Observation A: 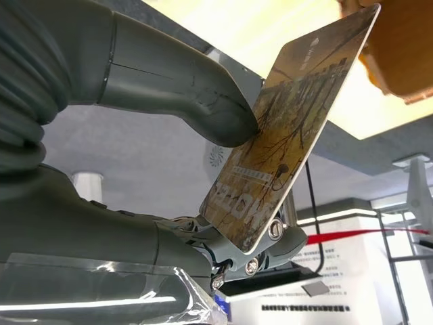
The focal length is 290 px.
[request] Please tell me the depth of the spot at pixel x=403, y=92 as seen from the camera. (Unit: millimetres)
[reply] 144
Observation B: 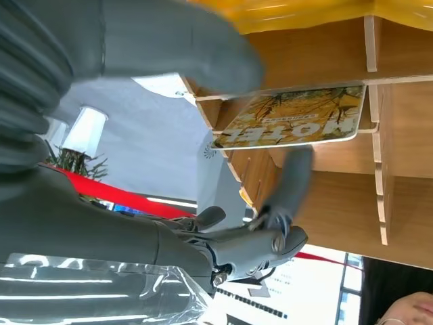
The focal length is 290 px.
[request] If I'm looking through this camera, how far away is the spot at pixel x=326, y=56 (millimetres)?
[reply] 136
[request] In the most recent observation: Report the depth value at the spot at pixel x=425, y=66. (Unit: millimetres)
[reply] 105
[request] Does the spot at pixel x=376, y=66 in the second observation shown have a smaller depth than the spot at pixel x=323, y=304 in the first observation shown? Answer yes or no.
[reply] Yes.
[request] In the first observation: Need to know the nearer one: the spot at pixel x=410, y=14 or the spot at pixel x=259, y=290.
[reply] spot at pixel x=410, y=14
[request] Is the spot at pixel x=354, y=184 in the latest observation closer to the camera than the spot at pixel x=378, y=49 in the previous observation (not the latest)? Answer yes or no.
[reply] No.
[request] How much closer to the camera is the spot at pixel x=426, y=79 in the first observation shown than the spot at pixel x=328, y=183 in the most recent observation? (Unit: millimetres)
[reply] 99
